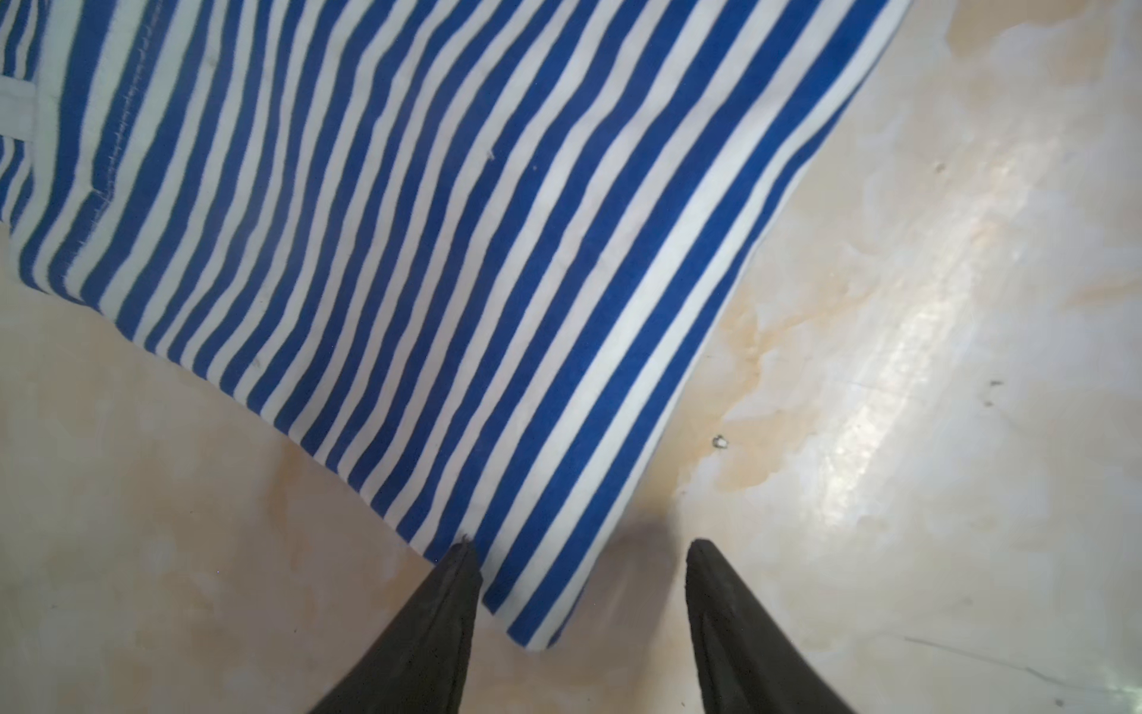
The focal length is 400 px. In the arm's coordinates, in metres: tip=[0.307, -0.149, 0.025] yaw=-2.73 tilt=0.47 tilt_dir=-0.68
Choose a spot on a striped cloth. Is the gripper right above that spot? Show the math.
Striped cloth: pixel (426, 216)
Where the gripper would land: (583, 540)
Gap right in the picture ~ -0.041 m
Gap up in the picture ~ 0.082 m
Picture right, in the arm's axes = (cos(yaw), sin(yaw)) = (cos(-2.73), sin(-2.73)) = (-0.916, -0.400)
Picture up, in the arm's axes = (-sin(yaw), cos(yaw)) = (0.400, -0.916)
Move = gap right * picture right + gap up * picture up = -0.041 * (-0.916, -0.400) + 0.082 * (0.400, -0.916) = (0.070, -0.059) m
Goal = tip + move = (0.307, -0.149) + (0.070, -0.059) = (0.377, -0.208) m
Distance to move = sqrt(0.070**2 + (-0.059)**2) = 0.092 m
Lined up (within 0.02 m)? 0.092 >= 0.02, so no
